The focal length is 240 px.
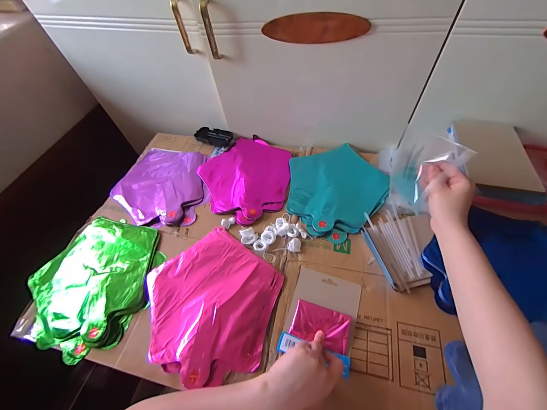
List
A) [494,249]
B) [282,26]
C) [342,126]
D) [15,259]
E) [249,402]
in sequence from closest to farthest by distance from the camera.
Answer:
[249,402] → [282,26] → [494,249] → [342,126] → [15,259]

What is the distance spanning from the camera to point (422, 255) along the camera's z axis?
1.522ft

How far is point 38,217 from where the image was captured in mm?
852

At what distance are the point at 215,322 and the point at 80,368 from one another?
123.6 centimetres

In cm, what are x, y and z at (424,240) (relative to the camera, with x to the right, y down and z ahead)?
(29.7, 7.1, 47.7)

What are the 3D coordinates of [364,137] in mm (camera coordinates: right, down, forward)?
(253, -188, 676)

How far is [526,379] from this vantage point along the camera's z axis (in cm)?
25.7

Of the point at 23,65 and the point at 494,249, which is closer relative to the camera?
the point at 494,249

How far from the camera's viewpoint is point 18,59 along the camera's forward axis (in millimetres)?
712

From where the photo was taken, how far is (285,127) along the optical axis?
26.91 inches

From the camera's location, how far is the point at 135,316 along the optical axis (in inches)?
18.13

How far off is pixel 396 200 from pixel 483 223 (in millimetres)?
205

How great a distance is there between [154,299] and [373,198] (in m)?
0.496

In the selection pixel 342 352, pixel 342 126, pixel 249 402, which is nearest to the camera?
pixel 249 402

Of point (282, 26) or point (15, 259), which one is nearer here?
point (282, 26)

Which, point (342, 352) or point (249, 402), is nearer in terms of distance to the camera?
point (249, 402)

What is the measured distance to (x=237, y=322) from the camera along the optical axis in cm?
42.2

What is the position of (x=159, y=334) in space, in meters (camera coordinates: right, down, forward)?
(-0.199, 0.228, 0.425)

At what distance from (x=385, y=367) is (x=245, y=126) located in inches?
24.10

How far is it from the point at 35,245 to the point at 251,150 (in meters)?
0.863

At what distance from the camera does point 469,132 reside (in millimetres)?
545

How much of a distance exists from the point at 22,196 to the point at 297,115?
916 millimetres

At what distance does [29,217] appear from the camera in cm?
82.8
